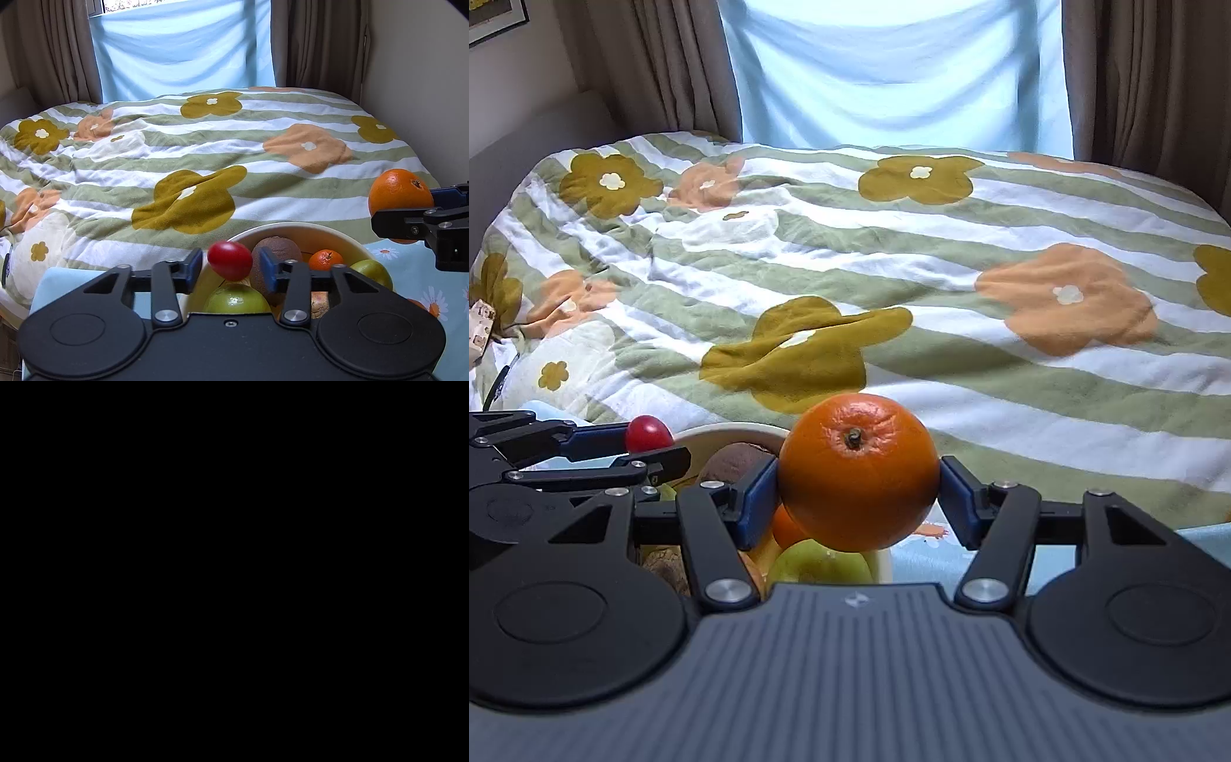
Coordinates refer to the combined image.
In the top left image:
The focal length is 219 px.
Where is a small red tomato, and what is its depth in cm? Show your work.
Location: (230, 264)
Edge pixels: (207, 260), (253, 262)
Span in the image = √((253 - 207)² + (262 - 260)²) = 46 px
Real span ≈ 3.0 cm
Depth = focal length · real span / span in the image = 219 · 3.0 / 46 = 14.3 cm
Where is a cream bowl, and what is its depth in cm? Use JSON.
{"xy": [293, 227], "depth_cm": 20.7}
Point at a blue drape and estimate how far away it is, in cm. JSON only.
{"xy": [182, 44], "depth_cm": 102.3}
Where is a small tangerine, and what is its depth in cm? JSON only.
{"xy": [325, 259], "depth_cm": 18.4}
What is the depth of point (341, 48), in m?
0.912
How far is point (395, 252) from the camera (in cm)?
21.5
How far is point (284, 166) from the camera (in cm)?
56.8
